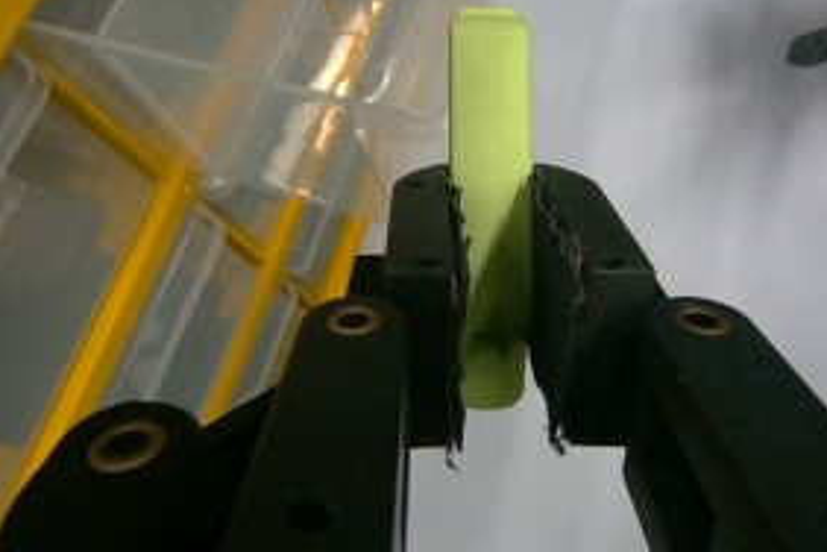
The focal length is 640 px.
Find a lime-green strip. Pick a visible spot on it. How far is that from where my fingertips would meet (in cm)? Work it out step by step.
Where the fingertips would meet: at (485, 242), depth ~ 11.4 cm
Lime-green strip: at (488, 121), depth ~ 10.3 cm
Forward = object depth - fingertip depth = 10.3 - 11.4 = -1.1 cm
Right of the fingertips ~ 0.0 cm
Down from the fingertips ~ -2.0 cm
Straight-line distance = sqrt(forward**2 + right**2 + down**2) = sqrt((-1.1)**2 + 0.0**2 + (-2.0)**2) = 2.3 cm
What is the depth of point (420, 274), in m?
0.078
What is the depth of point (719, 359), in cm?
6.6
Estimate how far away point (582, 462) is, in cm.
36.4
